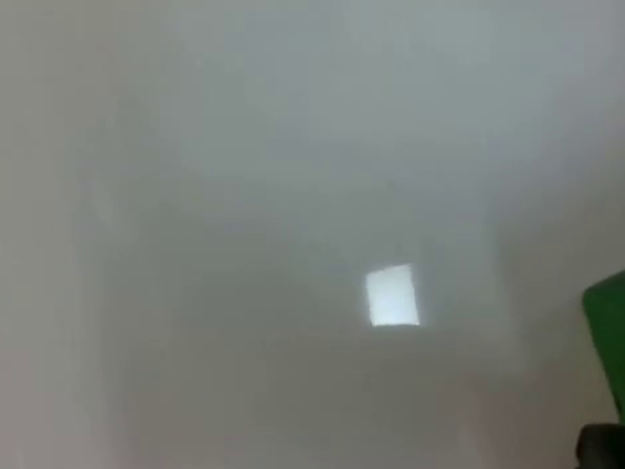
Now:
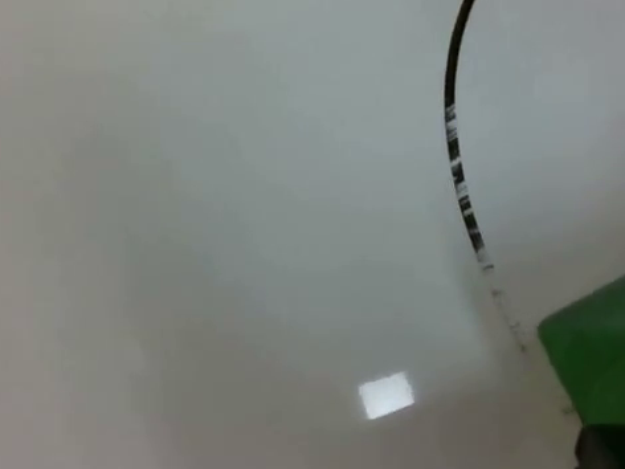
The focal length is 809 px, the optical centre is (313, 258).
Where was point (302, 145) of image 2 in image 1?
out of view
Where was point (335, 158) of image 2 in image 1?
out of view
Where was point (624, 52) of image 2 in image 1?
out of view
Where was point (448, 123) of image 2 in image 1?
out of view
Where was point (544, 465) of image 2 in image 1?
out of view
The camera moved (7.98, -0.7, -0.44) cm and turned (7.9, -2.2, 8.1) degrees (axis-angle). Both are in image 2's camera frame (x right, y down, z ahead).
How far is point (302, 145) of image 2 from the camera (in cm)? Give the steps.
In image 1: out of view, so can't triangulate
Depth ~ 15.0 cm
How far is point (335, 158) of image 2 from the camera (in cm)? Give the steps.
In image 1: out of view, so can't triangulate
Depth ~ 15.1 cm
